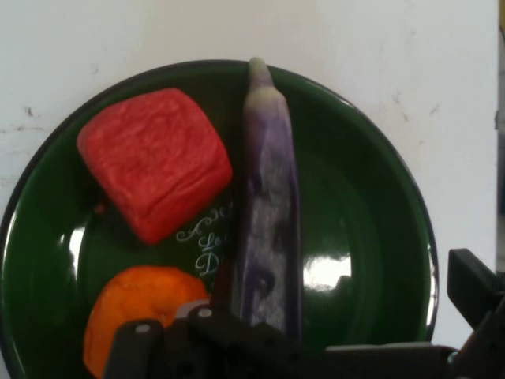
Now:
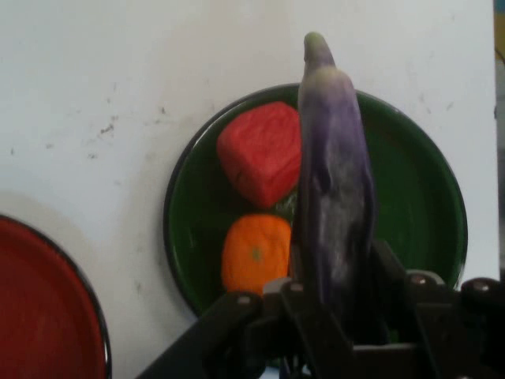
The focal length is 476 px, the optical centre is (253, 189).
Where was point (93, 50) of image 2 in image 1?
out of view
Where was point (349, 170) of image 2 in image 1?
moved
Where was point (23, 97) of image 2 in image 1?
out of view
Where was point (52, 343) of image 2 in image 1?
out of view
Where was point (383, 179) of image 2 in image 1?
[329, 203]
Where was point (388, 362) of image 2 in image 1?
on the gripper
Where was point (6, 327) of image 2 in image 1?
out of view
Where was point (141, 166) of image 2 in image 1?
out of view
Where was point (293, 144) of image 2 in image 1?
[186, 156]
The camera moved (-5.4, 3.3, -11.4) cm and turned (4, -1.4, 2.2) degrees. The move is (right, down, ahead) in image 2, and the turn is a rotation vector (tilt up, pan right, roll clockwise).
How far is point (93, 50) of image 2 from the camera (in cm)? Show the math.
In image 1: out of view, so can't triangulate
Depth ≈ 41.5 cm
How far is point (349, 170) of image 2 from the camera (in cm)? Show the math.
In image 1: it moved, so can't triangulate
Depth ≈ 16.9 cm
